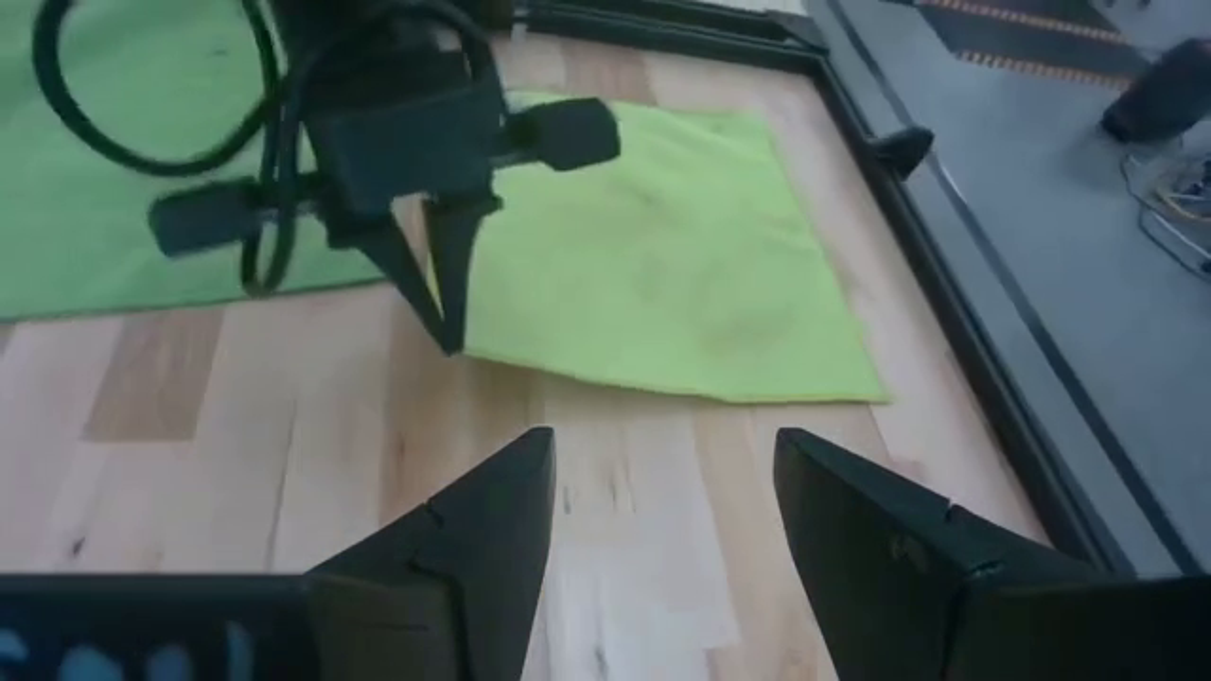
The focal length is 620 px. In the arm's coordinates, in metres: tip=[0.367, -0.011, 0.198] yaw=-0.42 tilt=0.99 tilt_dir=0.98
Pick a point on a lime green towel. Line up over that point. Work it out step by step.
Lime green towel: at (653, 284)
Spot straight below the gripper: (510, 644)
Offset right in the image ~ 0.076 m
Offset up in the image ~ 0.231 m
Image right, in the arm's axes = (cos(yaw), sin(yaw)) = (cos(-0.42), sin(-0.42)) = (0.913, -0.408)
Image up, in the arm's axes = (-sin(yaw), cos(yaw)) = (0.408, 0.913)
Move = offset right * image right + offset up * image up = 0.076 * (0.913, -0.408) + 0.231 * (0.408, 0.913) = (0.164, 0.180) m
Goal = tip + move = (0.367, -0.011) + (0.164, 0.180) = (0.531, 0.169) m
Length of the move = sqrt(0.164**2 + 0.180**2) = 0.244 m
Already lined up (within 0.02 m)? 0.244 >= 0.02, so no
